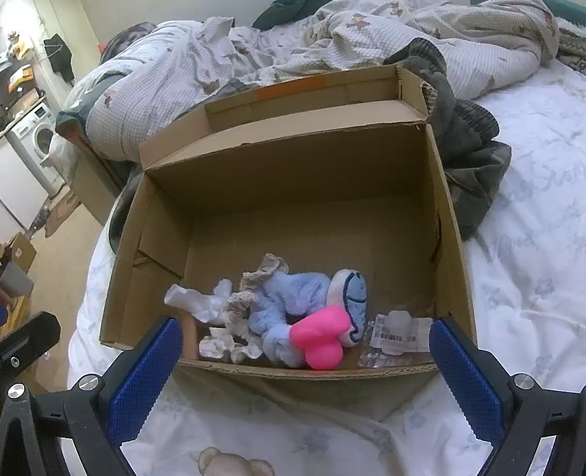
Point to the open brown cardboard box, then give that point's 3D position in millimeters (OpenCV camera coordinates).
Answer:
(451, 238), at (106, 1, 179)

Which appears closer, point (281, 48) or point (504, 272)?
point (504, 272)

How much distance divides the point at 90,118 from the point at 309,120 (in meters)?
0.491

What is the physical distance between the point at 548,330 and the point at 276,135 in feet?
1.008

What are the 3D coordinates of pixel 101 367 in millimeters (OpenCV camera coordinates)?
(-243, 162, 293)

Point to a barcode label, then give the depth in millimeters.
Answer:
(396, 333), 233 millimeters

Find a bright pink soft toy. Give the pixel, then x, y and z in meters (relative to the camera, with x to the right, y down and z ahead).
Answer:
[321,338], at (0.019, 0.071, 0.202)

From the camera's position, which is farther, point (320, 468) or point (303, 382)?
point (303, 382)

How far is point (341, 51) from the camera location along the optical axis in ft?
1.482

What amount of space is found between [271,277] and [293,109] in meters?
0.257

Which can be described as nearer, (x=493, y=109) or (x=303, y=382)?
(x=303, y=382)

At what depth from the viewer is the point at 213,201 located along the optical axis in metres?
0.333

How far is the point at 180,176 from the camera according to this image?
0.958ft

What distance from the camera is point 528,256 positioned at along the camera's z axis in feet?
0.778

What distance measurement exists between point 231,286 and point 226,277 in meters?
0.016

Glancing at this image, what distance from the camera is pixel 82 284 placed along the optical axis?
1191mm

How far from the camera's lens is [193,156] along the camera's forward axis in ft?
0.884

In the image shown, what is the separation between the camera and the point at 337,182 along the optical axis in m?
0.292

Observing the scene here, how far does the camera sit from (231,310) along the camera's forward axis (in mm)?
262

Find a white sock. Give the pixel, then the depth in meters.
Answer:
(195, 301), 0.268 meters

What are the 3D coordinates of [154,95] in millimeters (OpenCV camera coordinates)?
(-285, -287, 509)
